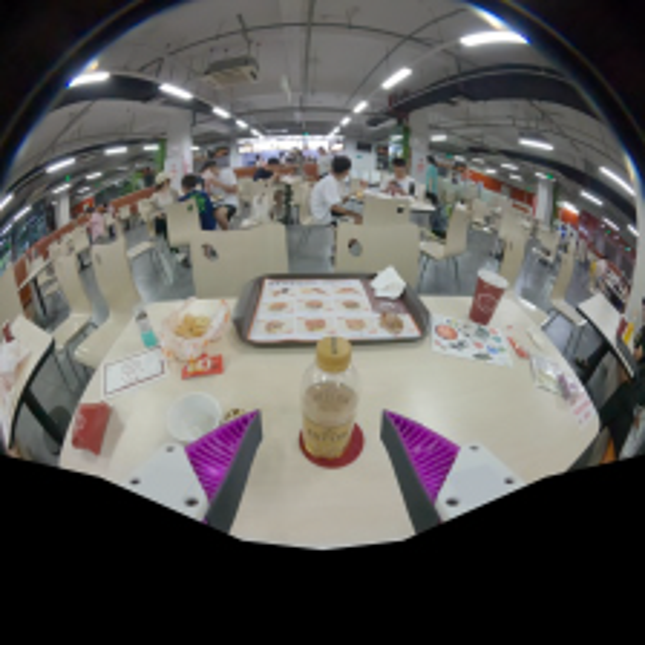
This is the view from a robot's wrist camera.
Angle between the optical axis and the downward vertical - 55°
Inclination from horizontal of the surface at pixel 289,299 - 1°
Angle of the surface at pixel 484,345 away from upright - 89°
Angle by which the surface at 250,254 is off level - 73°
